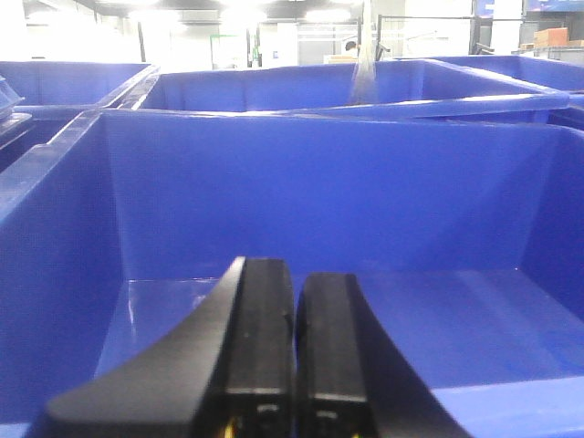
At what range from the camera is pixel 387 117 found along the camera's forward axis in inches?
18.40

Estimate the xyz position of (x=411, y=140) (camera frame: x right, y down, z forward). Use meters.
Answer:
(0.132, -0.060, 0.461)

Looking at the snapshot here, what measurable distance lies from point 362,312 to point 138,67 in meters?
0.863

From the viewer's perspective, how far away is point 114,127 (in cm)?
41.3

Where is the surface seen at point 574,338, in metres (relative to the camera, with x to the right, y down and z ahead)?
(0.272, 0.130, 0.422)

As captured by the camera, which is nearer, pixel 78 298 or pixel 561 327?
pixel 78 298

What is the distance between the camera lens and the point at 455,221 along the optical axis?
0.498m

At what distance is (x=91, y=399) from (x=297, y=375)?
0.118ft

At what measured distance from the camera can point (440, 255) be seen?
1.669ft

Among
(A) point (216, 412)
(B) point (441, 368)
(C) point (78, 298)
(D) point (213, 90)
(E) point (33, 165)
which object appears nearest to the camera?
(A) point (216, 412)

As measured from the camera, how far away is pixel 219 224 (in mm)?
460

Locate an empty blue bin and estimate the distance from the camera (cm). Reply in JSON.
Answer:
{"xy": [319, 192], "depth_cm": 46.3}

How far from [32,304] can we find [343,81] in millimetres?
677

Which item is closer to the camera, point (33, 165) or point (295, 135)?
point (33, 165)

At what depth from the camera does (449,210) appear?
49.4 centimetres

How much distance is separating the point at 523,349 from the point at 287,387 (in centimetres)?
40.8

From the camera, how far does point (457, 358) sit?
39.5 cm

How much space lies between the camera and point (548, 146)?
0.487 m
